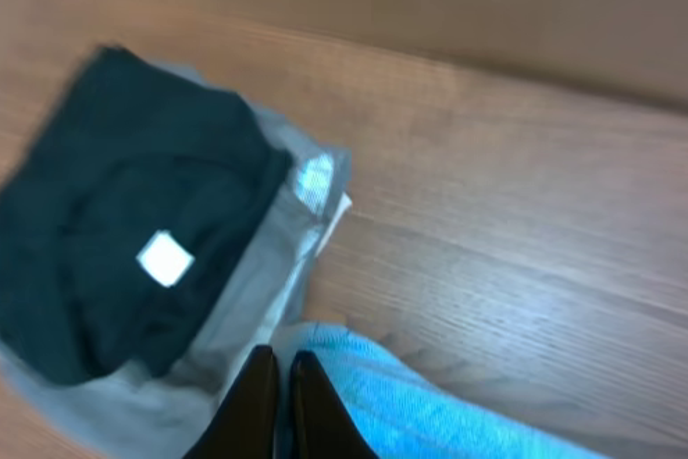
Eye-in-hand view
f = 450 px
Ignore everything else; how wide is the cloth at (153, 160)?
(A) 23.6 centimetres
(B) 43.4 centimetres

A

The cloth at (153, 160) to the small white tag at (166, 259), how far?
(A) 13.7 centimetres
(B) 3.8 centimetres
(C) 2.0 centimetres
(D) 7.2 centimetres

D

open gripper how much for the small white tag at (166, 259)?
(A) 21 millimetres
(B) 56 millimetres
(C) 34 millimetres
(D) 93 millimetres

C

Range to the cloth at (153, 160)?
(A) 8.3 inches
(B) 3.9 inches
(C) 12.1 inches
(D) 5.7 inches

C

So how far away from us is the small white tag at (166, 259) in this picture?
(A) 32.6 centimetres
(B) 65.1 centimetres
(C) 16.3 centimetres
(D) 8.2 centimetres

A

